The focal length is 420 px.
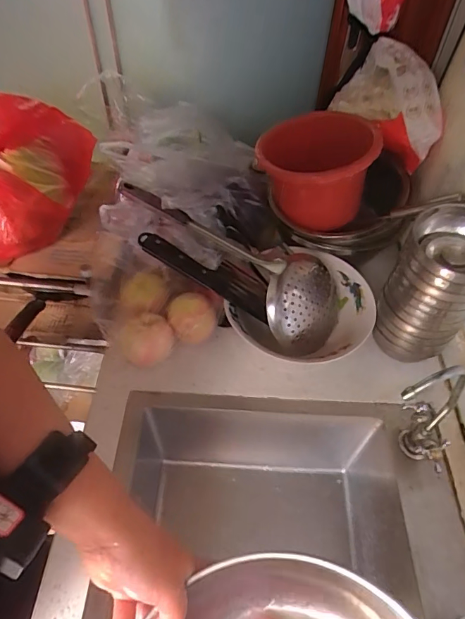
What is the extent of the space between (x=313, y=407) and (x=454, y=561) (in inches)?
9.60

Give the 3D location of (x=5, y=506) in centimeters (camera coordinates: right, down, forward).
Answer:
(-15.5, 13.5, 28.7)

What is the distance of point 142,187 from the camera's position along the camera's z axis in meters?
0.646

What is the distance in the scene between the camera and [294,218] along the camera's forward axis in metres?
0.787

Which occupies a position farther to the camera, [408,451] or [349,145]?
[349,145]

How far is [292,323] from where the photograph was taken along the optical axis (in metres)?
0.610

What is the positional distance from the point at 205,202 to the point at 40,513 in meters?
0.526

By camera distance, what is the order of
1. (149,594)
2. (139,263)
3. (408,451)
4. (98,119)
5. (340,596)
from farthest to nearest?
(98,119) > (139,263) > (408,451) > (340,596) > (149,594)

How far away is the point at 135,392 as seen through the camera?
62.3cm

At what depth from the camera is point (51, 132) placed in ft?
2.266

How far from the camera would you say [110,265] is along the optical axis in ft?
2.268

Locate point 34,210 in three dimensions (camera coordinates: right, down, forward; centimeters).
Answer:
(-28.3, -14.1, 60.2)

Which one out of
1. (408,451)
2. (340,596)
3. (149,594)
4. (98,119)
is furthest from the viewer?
(98,119)

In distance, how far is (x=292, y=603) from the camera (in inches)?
15.38

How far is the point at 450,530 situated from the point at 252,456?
0.315 m

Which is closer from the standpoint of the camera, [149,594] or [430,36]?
[149,594]

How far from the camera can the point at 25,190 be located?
0.587 m

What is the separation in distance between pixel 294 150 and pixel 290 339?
362mm

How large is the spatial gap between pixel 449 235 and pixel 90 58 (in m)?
0.712

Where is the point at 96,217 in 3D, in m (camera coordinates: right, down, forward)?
(-0.254, -0.172, 0.789)

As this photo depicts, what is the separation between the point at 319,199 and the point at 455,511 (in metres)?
0.488

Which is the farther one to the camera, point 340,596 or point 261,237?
point 261,237

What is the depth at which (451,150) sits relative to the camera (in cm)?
65.1
